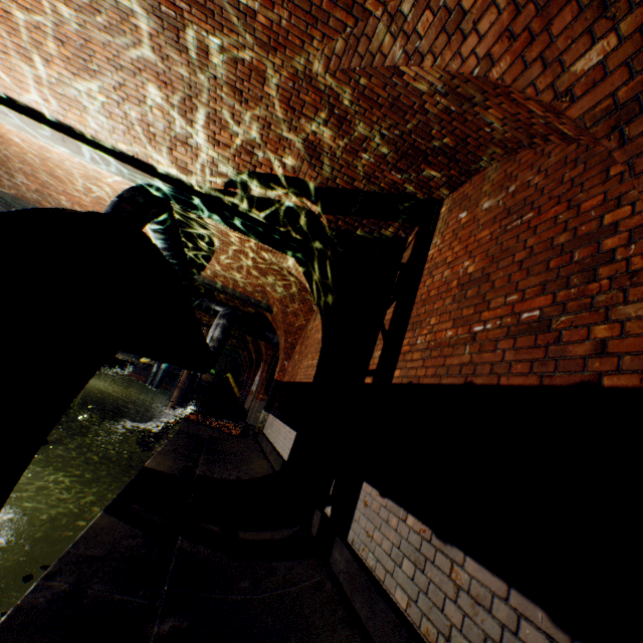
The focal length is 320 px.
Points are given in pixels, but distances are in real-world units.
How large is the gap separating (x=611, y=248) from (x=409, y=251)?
2.88 m

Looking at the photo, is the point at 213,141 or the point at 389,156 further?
the point at 213,141

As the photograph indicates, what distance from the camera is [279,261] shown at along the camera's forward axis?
7.38 m

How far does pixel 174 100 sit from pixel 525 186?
4198mm

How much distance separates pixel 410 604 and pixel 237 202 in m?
5.41

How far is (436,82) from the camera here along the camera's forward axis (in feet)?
8.52

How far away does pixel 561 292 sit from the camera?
78.7 inches

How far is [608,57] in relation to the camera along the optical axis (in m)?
1.58

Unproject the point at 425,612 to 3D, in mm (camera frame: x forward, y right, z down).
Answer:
(1990, 644, 1801)

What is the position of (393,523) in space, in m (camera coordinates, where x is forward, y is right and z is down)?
(2.59, 0.58, 1.63)

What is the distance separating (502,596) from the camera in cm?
161

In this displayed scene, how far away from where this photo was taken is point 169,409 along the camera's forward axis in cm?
2053

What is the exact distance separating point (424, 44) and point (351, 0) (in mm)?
676

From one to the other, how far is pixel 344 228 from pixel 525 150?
249 centimetres

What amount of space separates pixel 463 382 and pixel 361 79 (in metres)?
2.88

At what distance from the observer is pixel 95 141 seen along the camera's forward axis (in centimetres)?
502

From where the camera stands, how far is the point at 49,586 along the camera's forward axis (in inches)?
88.6

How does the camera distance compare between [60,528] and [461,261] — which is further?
[60,528]

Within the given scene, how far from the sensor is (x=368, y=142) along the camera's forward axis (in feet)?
12.3

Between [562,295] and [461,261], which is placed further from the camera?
[461,261]

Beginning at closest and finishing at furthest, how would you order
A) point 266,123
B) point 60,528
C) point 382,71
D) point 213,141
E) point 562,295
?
point 562,295 → point 382,71 → point 266,123 → point 213,141 → point 60,528

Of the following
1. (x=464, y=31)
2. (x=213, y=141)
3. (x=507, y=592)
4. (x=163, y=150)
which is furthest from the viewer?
(x=163, y=150)

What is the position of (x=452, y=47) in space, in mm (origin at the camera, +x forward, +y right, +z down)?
(2250, 918, -1916)
